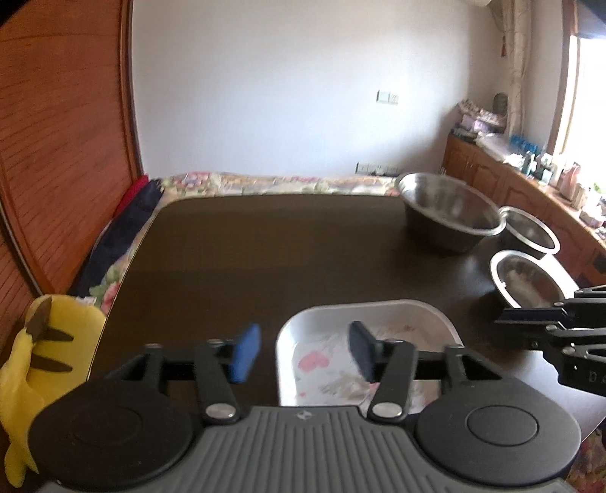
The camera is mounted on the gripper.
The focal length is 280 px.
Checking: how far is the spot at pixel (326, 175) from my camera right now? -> 6.8 feet.
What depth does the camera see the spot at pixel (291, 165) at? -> 6.6 feet.
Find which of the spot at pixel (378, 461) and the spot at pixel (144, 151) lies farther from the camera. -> The spot at pixel (144, 151).
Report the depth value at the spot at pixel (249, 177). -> 4.4 feet.
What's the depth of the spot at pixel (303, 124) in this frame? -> 6.0 feet.
